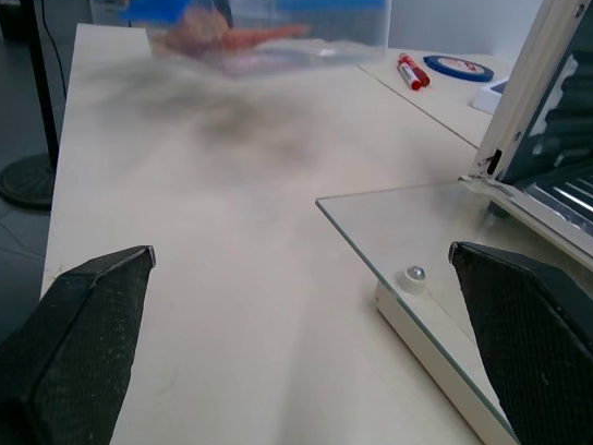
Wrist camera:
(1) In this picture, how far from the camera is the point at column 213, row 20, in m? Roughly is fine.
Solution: approx. 0.29m
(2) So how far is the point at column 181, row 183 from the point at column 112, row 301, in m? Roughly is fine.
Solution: approx. 0.24m
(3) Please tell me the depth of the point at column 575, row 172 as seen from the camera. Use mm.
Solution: approx. 330mm
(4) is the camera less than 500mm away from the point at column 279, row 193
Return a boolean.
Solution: true
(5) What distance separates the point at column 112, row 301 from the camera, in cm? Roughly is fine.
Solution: approx. 8cm
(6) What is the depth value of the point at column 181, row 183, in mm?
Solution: approx. 309mm
